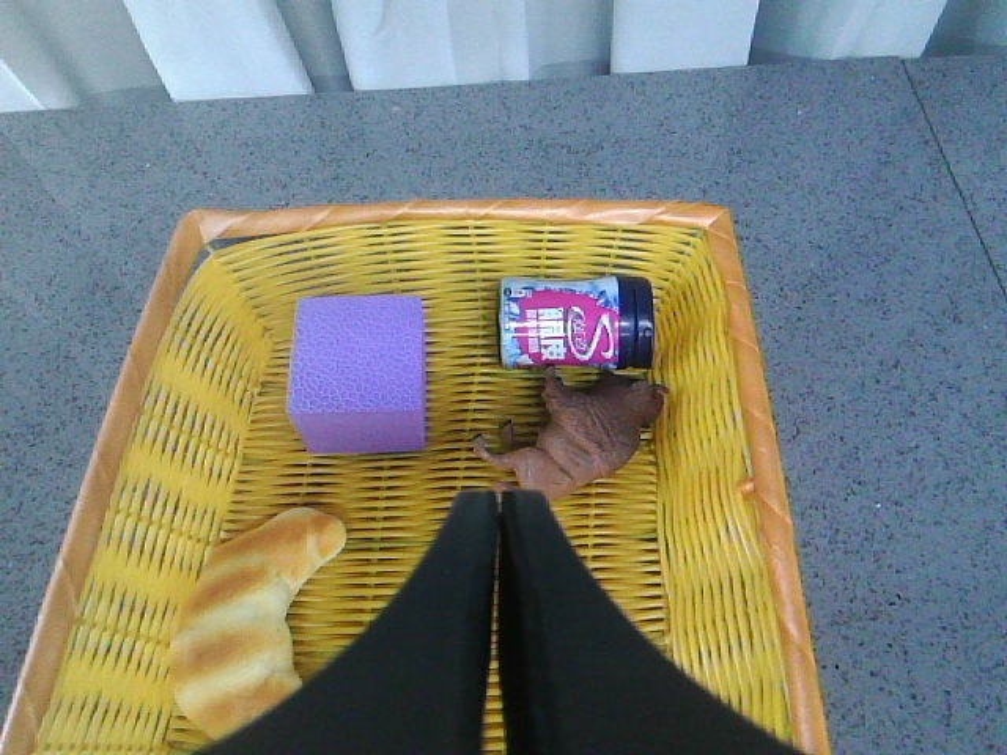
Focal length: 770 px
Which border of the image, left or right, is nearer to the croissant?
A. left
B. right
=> A. left
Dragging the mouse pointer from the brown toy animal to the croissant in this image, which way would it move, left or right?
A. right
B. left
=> B. left
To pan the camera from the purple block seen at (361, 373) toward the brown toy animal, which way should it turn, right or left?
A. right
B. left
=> A. right
